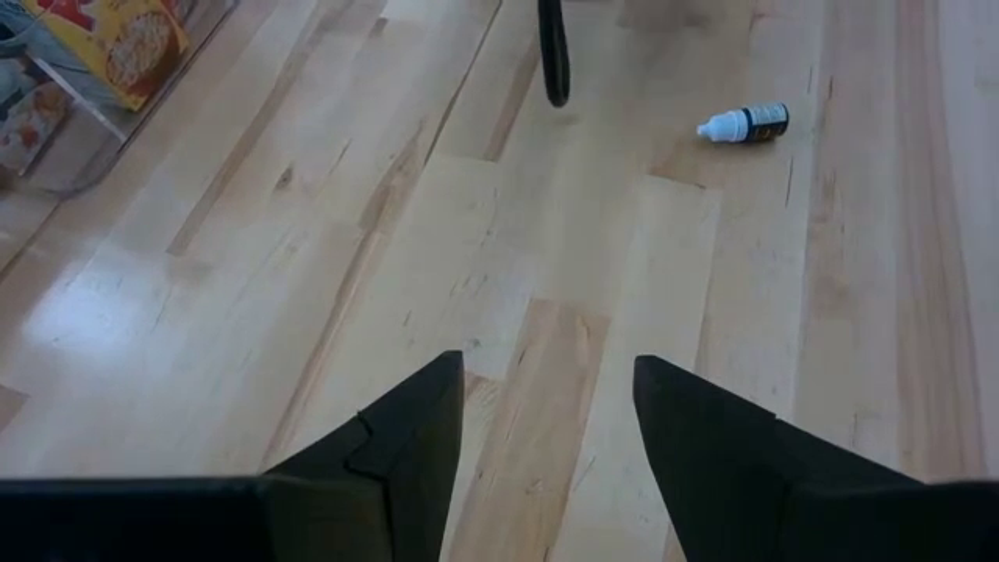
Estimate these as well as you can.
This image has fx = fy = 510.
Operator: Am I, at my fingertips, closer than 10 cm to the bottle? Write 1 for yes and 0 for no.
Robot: 0
